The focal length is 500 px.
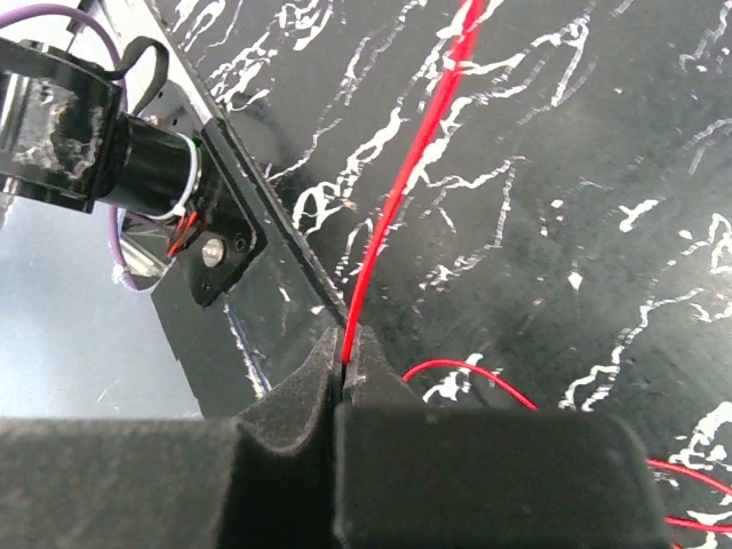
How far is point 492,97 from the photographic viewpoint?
24.0cm

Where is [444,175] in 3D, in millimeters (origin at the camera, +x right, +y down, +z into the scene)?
(39, -49, 248)

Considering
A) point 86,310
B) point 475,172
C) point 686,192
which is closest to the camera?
point 686,192

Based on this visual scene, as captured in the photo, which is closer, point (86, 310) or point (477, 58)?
point (477, 58)

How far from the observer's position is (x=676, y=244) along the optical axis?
0.605 feet

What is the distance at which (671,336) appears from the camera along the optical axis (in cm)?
18.0

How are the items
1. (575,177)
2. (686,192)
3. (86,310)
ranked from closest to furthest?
1. (686,192)
2. (575,177)
3. (86,310)

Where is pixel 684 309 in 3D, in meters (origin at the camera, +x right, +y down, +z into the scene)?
(0.118, 0.013, 0.179)

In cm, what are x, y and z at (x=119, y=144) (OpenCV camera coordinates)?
(-15.1, -8.0, 30.6)

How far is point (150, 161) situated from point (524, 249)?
0.241 m

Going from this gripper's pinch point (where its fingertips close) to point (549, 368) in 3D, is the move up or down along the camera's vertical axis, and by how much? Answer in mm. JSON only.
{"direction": "down", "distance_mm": 20}

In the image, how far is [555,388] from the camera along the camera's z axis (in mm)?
201

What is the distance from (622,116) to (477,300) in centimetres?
9.8

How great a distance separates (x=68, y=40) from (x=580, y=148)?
575mm

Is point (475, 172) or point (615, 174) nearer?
point (615, 174)

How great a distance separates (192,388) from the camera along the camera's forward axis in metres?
0.334

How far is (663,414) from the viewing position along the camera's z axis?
0.583 feet

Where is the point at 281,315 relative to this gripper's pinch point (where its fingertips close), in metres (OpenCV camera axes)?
(-0.046, 0.005, 0.152)

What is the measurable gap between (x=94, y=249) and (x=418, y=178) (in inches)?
13.10

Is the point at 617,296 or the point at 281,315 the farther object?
the point at 281,315

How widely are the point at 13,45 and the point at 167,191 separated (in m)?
0.114

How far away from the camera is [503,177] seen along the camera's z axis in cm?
23.0

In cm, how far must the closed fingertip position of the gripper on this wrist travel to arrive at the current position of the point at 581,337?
10.5

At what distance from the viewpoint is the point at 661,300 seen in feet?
0.605

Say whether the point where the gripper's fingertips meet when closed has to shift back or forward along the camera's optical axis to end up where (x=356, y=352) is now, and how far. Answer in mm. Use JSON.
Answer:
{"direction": "back", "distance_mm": 33}

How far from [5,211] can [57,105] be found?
0.420m

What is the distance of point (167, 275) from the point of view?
0.372 metres
